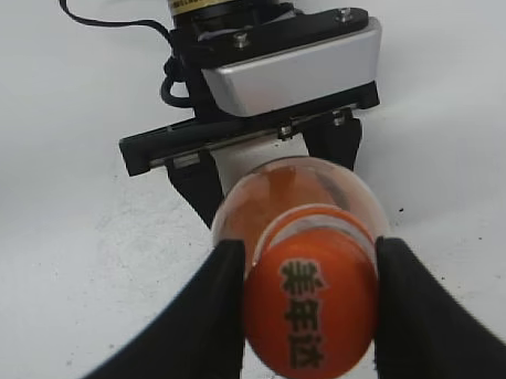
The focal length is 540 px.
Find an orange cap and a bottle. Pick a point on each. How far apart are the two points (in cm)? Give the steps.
Orange cap: pixel (311, 291), depth ~ 10.3 cm
Bottle: pixel (308, 220), depth ~ 11.7 cm
Gap in the image plane ~ 1.2 cm
Depth gap = 11.7 - 10.3 = 1.4 cm
Straight-line distance = sqrt(gap in the image plane**2 + depth gap**2) = sqrt(1.2**2 + 1.4**2) = 1.8 cm
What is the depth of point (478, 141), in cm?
36.7
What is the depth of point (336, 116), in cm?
29.8
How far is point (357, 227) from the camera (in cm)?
12.0
